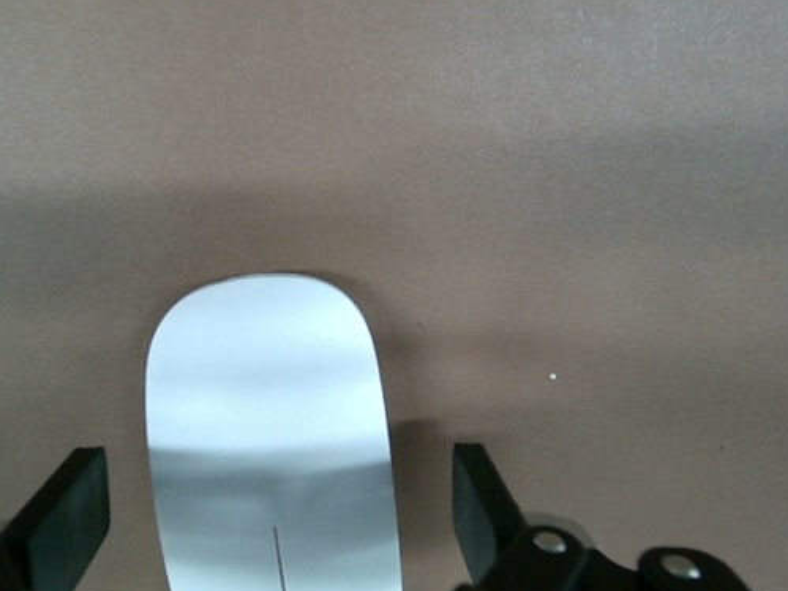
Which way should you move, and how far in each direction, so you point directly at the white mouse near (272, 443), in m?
0.002 m to the left and 0.010 m up
